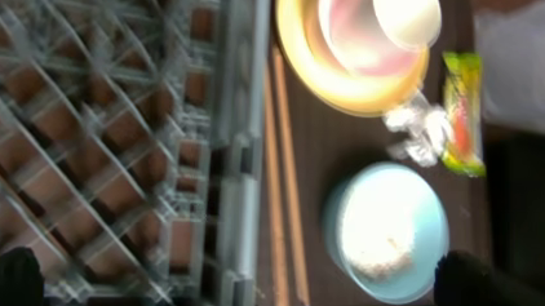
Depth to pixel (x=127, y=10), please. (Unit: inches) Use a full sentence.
Pixel (x=127, y=10) appears at a camera distance of 14.0 inches.
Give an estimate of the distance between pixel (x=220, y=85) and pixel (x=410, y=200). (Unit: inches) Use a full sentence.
Pixel (x=220, y=85) and pixel (x=410, y=200) sit about 9.1 inches from each other.
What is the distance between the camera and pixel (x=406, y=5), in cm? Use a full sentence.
Looking through the camera, pixel (x=406, y=5) is about 39.7 centimeters away.
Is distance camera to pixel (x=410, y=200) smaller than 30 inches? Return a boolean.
True
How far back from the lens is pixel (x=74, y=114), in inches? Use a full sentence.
Pixel (x=74, y=114) appears at a camera distance of 13.0 inches.
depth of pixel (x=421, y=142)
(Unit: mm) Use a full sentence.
From where the picture was taken, pixel (x=421, y=142) is about 470 millimeters away.
